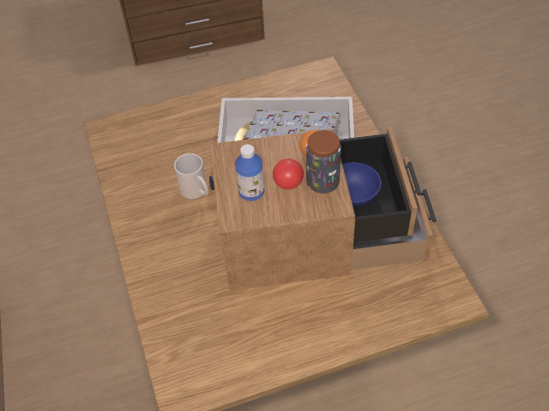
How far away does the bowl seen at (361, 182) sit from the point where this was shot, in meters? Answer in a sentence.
The bowl seen at (361, 182) lies at roughly 1.88 m from the camera.
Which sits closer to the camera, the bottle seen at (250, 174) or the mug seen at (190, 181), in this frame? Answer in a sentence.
Of the bottle seen at (250, 174) and the mug seen at (190, 181), the lower depth value goes to the bottle.
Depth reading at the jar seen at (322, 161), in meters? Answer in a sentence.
The camera is separated from the jar seen at (322, 161) by 1.63 m.
